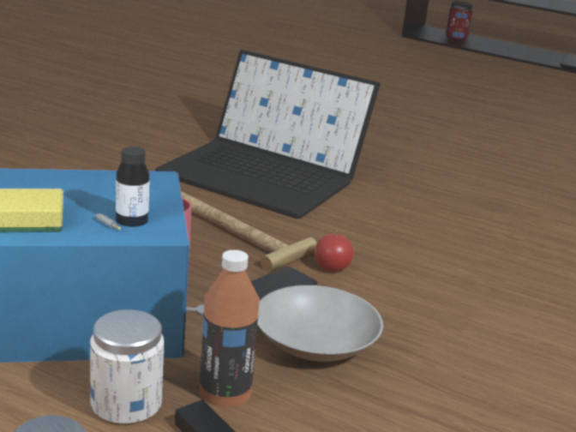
Relative to the camera, the bottle near [132, 189] sits at a depth of 4 feet.
The camera depth at the jar near [126, 366] is 3 feet.
The range from the camera to the spot at pixel [54, 234] is 4 feet.
Looking at the spot at pixel [27, 264] and the spot at pixel [505, 110], the one further back is the spot at pixel [505, 110].
The z-distance from the camera to the spot at pixel [294, 184] is 6 feet.
